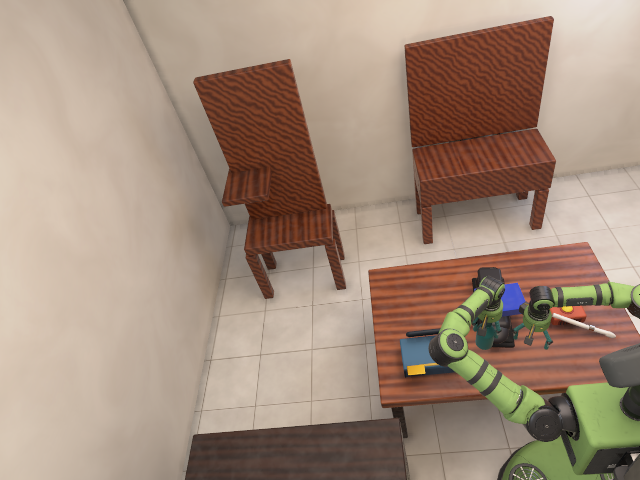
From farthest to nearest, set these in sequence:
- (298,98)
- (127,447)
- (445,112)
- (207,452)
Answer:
(445,112) → (298,98) → (127,447) → (207,452)

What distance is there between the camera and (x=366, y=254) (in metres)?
2.988

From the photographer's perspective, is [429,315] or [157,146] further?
[157,146]

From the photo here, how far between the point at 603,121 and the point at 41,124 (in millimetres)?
2975

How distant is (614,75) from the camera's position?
260.0 cm

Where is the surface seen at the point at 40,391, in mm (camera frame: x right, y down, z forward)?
(-879, 477, 1450)

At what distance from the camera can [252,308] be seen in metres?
2.868

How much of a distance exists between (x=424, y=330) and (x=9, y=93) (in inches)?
67.15

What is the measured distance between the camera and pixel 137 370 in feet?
6.536

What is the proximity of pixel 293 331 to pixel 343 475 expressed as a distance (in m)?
1.167

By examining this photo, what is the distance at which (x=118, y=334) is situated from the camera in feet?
6.211

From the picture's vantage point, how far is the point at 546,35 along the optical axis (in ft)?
7.616

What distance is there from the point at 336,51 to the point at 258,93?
2.027ft

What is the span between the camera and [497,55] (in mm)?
2395

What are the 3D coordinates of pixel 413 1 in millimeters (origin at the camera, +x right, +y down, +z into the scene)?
(470, -1199, 2319)

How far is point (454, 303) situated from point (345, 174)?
1330mm

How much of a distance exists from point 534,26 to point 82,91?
2124 millimetres

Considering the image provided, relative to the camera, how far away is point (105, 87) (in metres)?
2.050

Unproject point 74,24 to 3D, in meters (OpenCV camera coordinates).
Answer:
(-1.005, -0.883, 1.888)

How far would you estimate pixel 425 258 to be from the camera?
2868mm

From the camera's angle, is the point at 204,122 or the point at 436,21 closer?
the point at 436,21

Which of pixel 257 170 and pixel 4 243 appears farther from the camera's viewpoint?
pixel 257 170

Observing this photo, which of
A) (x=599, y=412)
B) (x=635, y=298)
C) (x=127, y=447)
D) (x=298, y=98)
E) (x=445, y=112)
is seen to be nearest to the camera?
(x=599, y=412)
